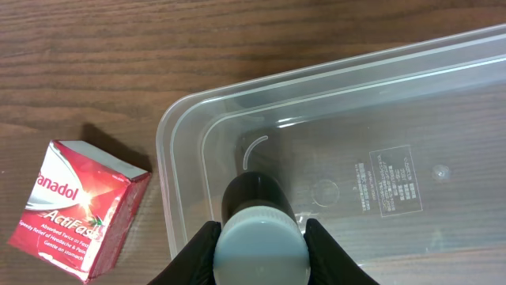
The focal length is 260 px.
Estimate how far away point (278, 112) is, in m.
0.199
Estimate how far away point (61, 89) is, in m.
0.223
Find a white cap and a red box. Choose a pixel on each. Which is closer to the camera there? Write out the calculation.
White cap: at (261, 252), depth ≈ 7.7 cm
Red box: at (88, 190), depth ≈ 18.0 cm
Compare the depths: 7.7 < 18.0
Closer to the camera: white cap
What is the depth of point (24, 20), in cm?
22.9
